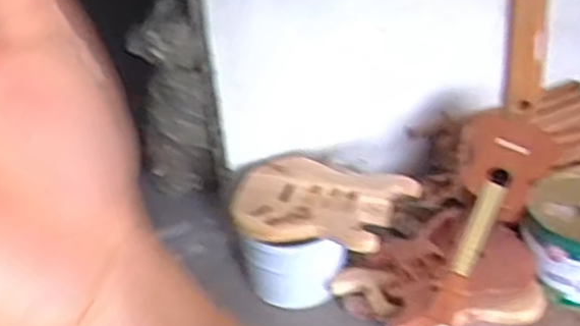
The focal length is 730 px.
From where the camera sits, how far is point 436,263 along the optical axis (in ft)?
5.665

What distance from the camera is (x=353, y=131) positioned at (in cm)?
212.8

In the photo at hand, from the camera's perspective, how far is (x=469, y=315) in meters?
1.633

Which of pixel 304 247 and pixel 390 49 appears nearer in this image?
pixel 304 247

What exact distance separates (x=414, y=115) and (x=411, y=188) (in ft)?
1.447

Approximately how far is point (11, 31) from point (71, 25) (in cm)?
1.6

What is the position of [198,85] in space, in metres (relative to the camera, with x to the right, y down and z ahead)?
(-0.242, -0.207, 1.944)

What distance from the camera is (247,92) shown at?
6.184 ft

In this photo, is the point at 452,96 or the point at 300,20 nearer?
the point at 300,20

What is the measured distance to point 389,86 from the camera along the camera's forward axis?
2.040 meters

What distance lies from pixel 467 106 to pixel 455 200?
1.249 feet

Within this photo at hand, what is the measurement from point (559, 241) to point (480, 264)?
19.6 centimetres

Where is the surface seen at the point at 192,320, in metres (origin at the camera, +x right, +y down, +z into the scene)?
(-0.032, 0.051, 0.238)

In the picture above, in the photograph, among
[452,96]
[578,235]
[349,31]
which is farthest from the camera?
[452,96]

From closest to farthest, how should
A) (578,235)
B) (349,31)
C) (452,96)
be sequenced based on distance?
(578,235), (349,31), (452,96)

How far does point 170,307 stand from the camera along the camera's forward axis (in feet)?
0.722

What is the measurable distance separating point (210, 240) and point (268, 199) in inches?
13.55

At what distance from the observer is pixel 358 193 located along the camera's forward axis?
177.4cm

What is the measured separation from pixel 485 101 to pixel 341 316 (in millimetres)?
793

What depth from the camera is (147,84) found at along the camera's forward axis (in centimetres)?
205.6

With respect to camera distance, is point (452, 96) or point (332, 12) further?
point (452, 96)

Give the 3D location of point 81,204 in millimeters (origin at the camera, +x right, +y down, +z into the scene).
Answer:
(-53, 11, 187)

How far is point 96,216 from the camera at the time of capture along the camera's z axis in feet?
0.622
